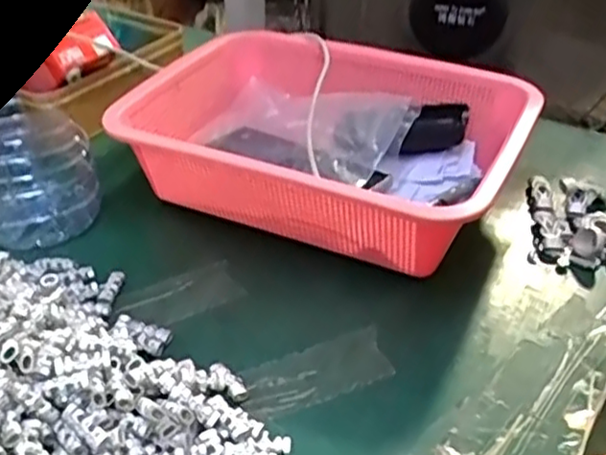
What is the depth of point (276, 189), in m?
0.517
